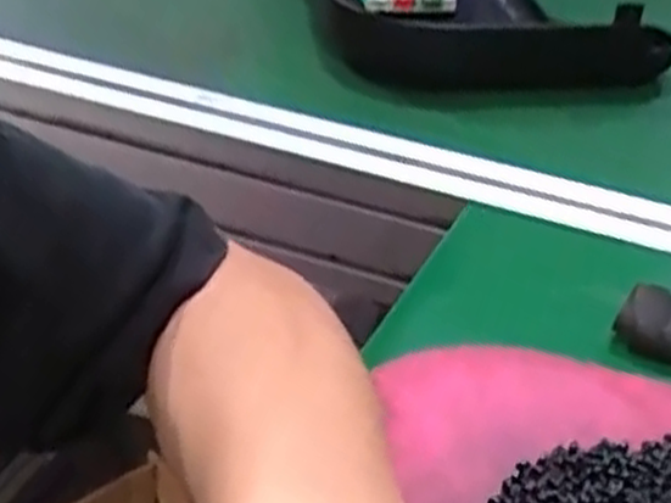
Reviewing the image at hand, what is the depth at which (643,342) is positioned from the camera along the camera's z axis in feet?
1.249

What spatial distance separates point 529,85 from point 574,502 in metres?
0.339

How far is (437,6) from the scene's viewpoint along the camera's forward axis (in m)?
0.676

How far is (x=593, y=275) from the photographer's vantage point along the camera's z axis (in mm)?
435

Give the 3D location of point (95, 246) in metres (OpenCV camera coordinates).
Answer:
(-0.075, -0.001, 0.325)

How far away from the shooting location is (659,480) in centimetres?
30.7

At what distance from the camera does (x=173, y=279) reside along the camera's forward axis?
328 millimetres

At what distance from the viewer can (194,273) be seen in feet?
1.092

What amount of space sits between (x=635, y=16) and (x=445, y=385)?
30.1 cm

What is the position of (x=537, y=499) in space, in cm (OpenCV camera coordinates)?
(6.5, 8.0, 30.7)

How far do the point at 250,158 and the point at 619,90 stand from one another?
0.221 m

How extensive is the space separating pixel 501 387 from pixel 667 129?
287 millimetres

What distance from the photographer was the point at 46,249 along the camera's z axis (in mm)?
309

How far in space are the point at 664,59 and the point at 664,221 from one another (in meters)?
0.154

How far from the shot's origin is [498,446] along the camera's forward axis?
1.090 ft

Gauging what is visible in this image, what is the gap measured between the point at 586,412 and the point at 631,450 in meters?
0.024

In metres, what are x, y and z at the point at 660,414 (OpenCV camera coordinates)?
(0.117, 0.058, 0.340)

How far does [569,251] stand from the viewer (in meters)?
0.448
